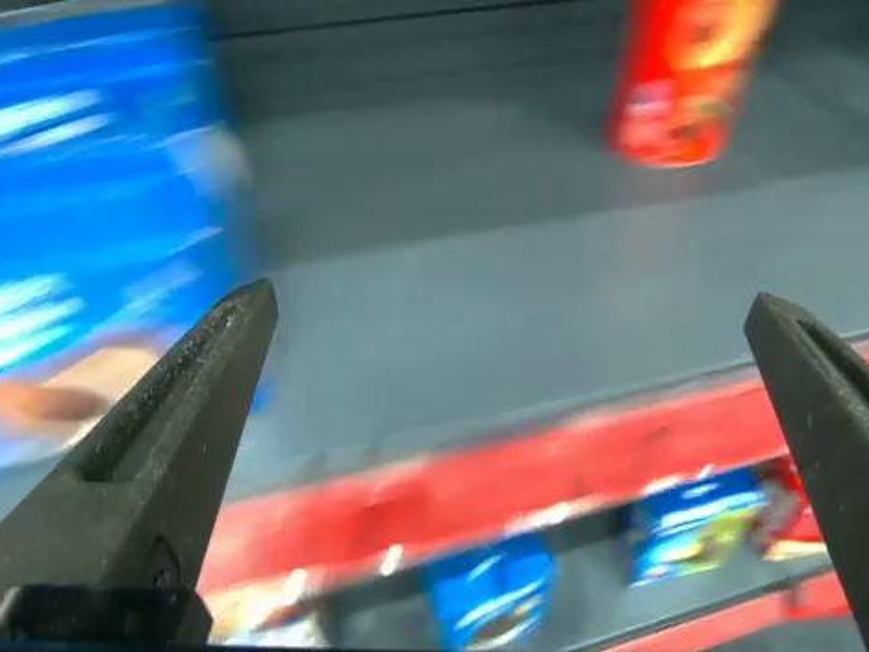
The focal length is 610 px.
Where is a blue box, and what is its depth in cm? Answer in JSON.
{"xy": [490, 584], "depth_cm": 46.8}
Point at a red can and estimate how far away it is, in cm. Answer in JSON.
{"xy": [692, 36], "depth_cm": 32.0}
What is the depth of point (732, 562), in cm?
63.6
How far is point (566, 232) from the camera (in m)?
0.334
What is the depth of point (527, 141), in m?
0.394
